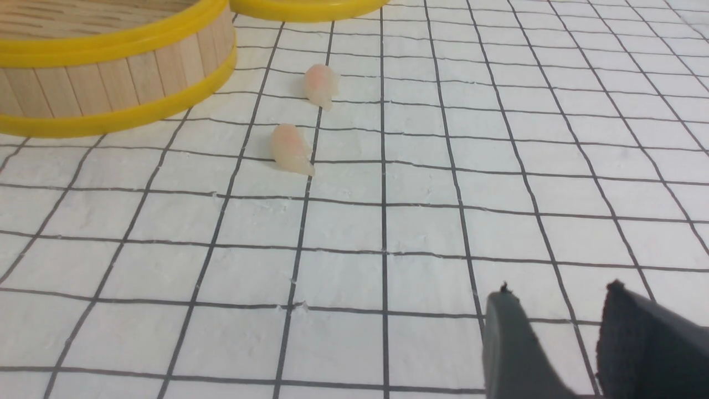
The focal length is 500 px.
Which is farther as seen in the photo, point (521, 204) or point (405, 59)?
point (405, 59)

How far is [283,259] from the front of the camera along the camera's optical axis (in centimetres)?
28.0

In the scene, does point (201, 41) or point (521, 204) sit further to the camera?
point (201, 41)

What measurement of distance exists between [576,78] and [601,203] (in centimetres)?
16.4

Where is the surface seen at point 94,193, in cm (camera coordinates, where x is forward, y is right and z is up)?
(31.1, -16.6, 1.0)

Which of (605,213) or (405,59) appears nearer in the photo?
(605,213)

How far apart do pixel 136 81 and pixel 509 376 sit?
33.5 centimetres

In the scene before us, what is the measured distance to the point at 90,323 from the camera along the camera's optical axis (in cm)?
24.4

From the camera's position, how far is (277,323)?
0.819 ft

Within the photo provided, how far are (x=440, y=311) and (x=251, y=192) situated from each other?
14.0cm

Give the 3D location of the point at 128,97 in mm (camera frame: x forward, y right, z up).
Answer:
(346, -162, 76)

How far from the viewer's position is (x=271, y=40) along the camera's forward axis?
1.542 ft

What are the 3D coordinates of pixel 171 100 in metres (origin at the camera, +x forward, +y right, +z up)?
(0.366, -0.140, 0.079)

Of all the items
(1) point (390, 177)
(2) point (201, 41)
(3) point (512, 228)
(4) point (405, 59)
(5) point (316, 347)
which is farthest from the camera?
(4) point (405, 59)

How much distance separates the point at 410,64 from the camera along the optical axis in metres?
0.450

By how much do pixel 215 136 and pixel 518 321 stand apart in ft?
0.999

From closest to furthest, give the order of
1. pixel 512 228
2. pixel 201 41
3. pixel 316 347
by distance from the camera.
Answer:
1. pixel 316 347
2. pixel 512 228
3. pixel 201 41

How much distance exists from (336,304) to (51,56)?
0.234 metres

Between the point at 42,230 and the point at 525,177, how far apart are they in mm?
299

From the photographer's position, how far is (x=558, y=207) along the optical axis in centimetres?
32.2

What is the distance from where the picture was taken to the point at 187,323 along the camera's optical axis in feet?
0.812

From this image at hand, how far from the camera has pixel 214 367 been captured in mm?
231

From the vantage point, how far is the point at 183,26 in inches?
13.54
